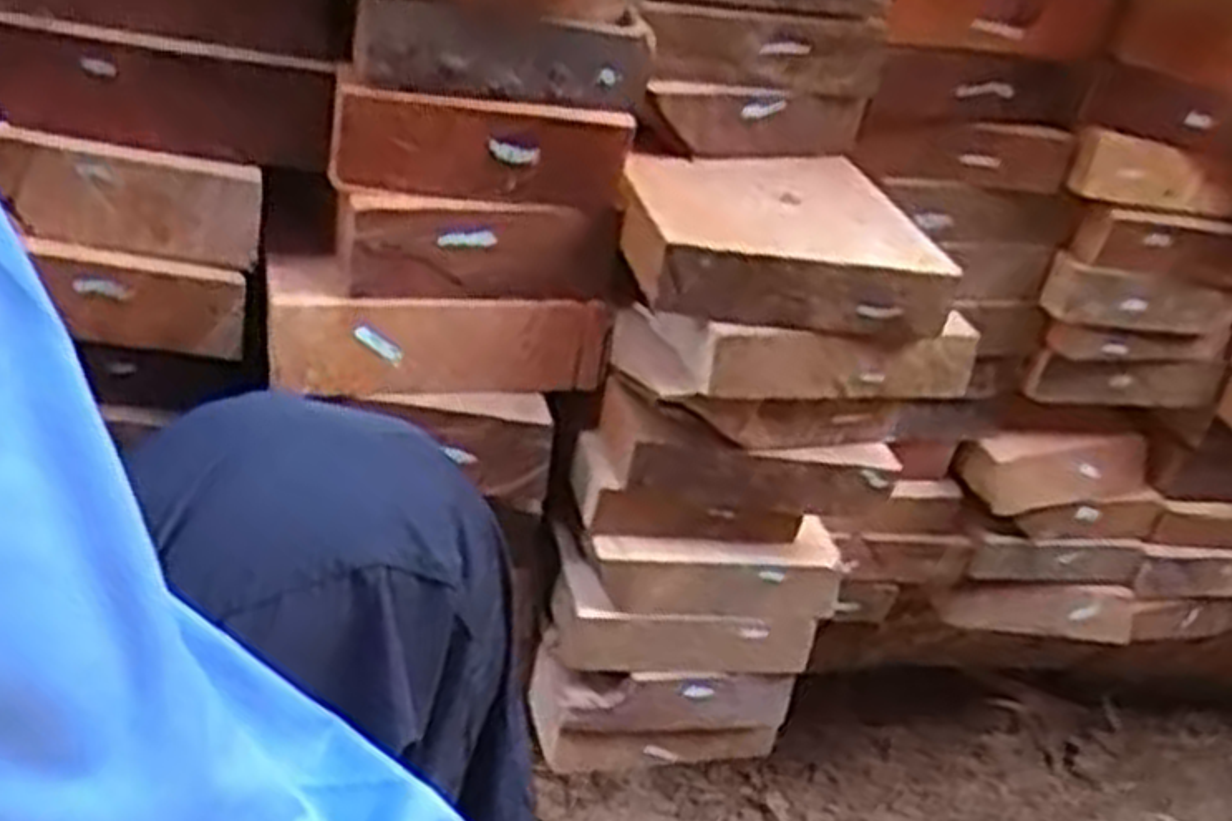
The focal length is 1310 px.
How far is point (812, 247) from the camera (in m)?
0.545
